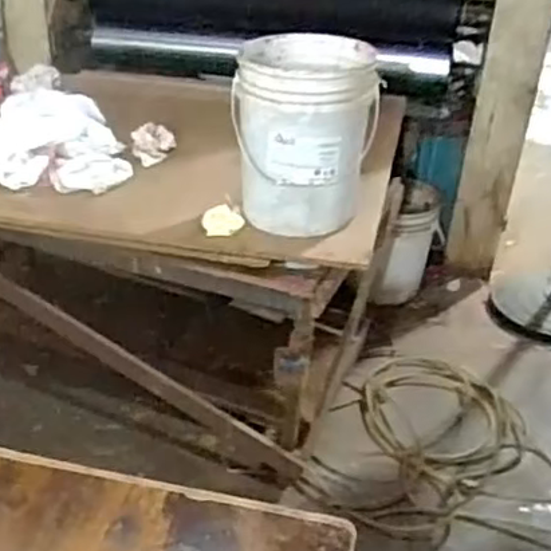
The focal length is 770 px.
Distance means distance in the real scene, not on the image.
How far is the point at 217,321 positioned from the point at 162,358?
0.19m

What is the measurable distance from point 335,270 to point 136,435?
69.8 cm

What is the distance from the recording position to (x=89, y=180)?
6.594 feet

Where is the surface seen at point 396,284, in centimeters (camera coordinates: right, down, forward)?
(40.0, 3.5, 262.9)

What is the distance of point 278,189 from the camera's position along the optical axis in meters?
1.73

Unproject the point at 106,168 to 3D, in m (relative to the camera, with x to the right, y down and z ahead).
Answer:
(-0.442, -0.278, 2.016)

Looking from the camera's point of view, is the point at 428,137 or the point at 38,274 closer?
the point at 38,274

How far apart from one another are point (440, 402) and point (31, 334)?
116.1cm

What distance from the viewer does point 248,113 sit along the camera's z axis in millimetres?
1720

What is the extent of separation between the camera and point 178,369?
1880 mm

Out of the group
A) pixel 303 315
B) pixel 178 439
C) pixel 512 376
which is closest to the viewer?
pixel 303 315

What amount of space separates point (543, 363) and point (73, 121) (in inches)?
61.24

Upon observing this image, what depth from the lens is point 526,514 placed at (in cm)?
191.3

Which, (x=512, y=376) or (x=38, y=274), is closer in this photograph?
(x=38, y=274)

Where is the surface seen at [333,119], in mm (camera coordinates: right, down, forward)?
(116, -318, 1648)

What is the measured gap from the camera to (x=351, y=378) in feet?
7.79

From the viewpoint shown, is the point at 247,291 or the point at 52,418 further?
the point at 52,418

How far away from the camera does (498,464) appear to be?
2029 mm

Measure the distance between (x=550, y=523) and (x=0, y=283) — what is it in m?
1.50

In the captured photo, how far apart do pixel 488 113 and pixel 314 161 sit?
1.18m

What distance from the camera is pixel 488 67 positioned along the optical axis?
2.59 metres

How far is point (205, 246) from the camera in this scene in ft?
5.86

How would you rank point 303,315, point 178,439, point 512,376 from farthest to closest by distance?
point 512,376 → point 178,439 → point 303,315
